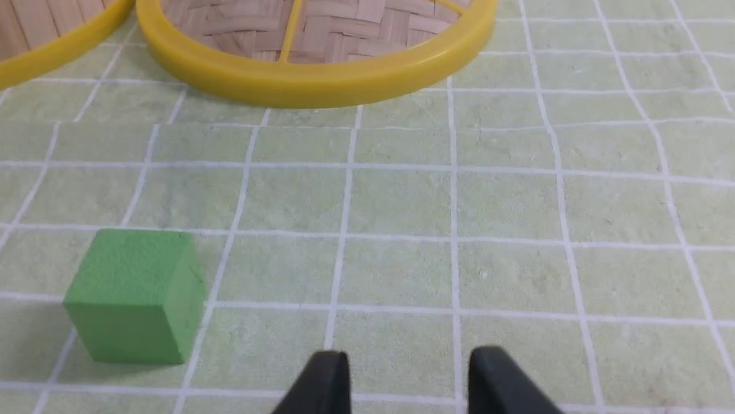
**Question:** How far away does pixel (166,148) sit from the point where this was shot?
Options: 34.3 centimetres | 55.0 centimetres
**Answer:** 34.3 centimetres

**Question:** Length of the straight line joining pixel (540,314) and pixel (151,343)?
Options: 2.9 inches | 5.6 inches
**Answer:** 5.6 inches

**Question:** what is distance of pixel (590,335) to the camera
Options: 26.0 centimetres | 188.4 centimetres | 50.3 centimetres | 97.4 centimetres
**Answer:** 26.0 centimetres

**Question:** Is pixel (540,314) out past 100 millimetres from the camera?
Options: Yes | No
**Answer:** Yes

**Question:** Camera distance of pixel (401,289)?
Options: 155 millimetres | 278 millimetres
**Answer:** 278 millimetres

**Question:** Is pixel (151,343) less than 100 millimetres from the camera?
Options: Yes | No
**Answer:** No

